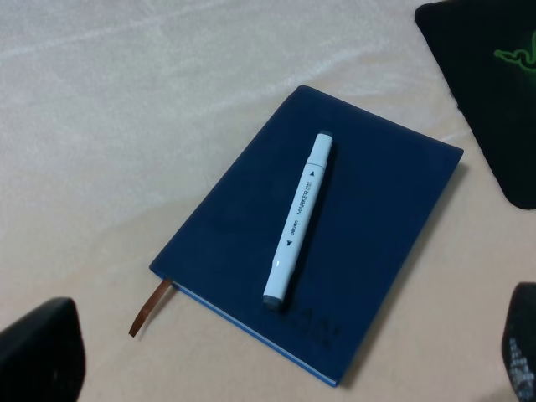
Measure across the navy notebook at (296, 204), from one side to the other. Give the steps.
Real size ≈ 15.0 cm
Edges: (233, 164), (399, 269)
Apparent size = sqrt((399 - 233)^2 + (269 - 164)^2) = 196 px
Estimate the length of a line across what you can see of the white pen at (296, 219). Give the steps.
Real size ≈ 1.5 cm
Edges: (287, 217), (307, 223)
Apparent size = sqrt((307 - 287)^2 + (223 - 217)^2) = 21 px
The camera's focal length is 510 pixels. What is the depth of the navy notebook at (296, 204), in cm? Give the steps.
Distance = focal length * real size / apparent size = 510 * 15.0 / 196 = 39.0 cm
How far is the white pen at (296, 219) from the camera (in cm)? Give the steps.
Distance = focal length * real size / apparent size = 510 * 1.5 / 21 = 36.4 cm
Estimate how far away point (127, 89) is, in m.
0.458
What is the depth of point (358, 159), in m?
0.404
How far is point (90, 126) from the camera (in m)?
0.436
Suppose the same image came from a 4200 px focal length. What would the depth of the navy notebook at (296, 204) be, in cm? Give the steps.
Distance = focal length * real size / apparent size = 4200 * 15.0 / 196 = 321.4 cm
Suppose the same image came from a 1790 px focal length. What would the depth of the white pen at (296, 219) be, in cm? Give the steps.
Distance = focal length * real size / apparent size = 1790 * 1.5 / 21 = 127.9 cm
